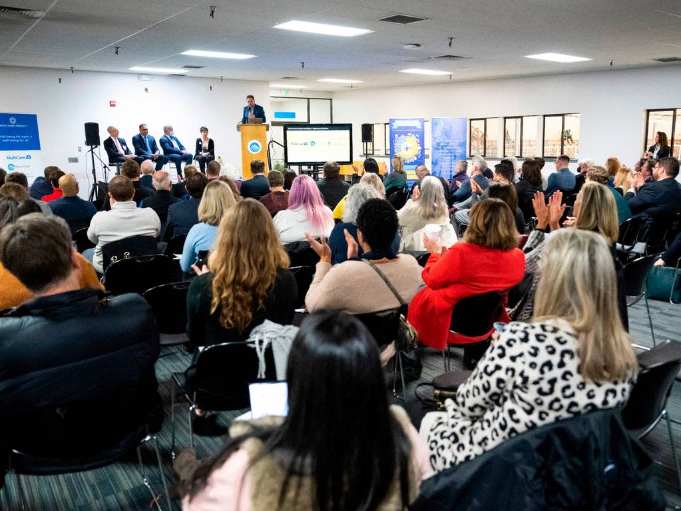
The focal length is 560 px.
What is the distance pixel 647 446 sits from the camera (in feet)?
10.1

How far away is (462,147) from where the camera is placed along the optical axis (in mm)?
14576

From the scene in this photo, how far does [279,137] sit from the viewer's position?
1874 centimetres

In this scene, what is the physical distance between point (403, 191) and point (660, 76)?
911cm

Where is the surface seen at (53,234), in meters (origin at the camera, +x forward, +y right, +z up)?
(2.00, -1.03, 0.08)

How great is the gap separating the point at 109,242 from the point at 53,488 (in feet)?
6.93

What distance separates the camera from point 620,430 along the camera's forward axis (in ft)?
5.38

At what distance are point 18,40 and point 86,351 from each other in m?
9.34

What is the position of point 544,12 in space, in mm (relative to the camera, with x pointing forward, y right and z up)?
(7292, 2642, 3144)

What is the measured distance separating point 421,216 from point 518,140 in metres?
13.2

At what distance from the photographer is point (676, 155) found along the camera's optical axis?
14231 mm

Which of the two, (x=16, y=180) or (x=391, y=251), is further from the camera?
(x=16, y=180)

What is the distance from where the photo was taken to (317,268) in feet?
9.93

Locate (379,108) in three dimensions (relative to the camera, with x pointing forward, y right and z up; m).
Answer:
(20.00, 1.38, 5.25)

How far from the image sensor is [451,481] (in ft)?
5.21

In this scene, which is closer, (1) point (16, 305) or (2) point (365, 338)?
(2) point (365, 338)

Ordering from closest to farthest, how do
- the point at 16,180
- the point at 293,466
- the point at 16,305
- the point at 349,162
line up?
the point at 293,466, the point at 16,305, the point at 16,180, the point at 349,162

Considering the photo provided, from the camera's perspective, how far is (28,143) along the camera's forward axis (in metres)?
12.6

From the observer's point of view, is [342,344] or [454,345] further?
[454,345]

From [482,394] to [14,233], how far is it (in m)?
1.68

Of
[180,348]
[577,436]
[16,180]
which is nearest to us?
[577,436]

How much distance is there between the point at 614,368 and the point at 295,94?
19883 millimetres

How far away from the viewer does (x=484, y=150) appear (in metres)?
17.7
